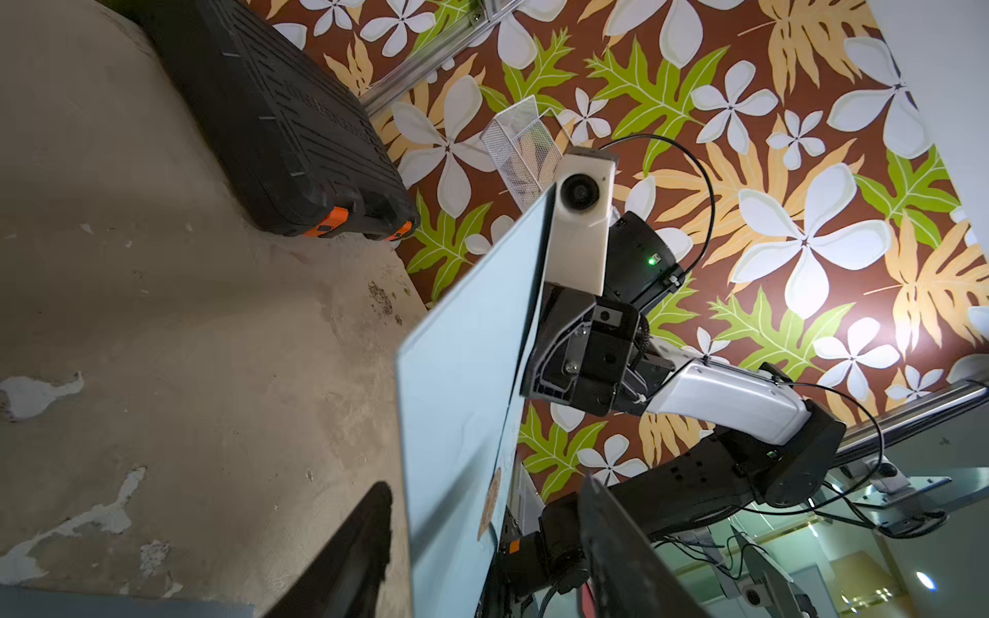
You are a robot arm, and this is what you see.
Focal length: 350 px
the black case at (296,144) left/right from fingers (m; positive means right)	-0.208
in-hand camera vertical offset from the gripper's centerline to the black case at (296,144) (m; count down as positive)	-0.063
